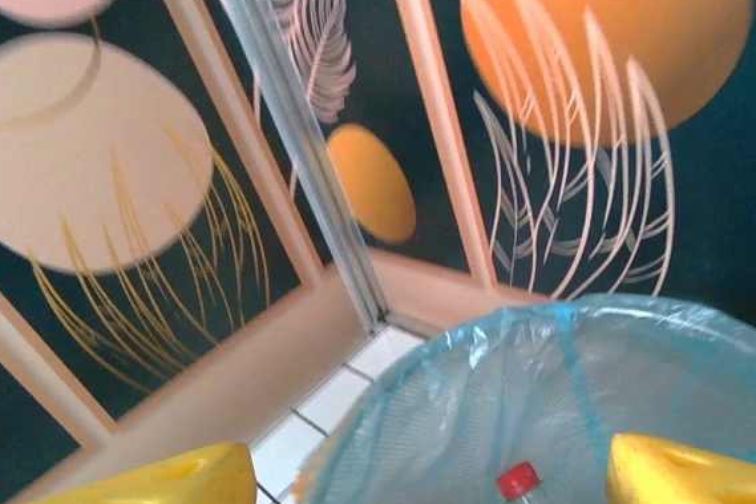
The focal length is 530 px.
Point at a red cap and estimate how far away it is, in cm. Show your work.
Pixel: (520, 479)
Edges: (501, 490), (534, 470)
Apparent span = sqrt((534 - 501)^2 + (490 - 470)^2) = 39 px
Actual span: about 2.9 cm
Depth = focal length * actual span / apparent span = 530 * 2.9 / 39 = 39.4 cm
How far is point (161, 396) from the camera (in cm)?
69.0
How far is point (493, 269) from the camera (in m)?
0.65
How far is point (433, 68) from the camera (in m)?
0.53
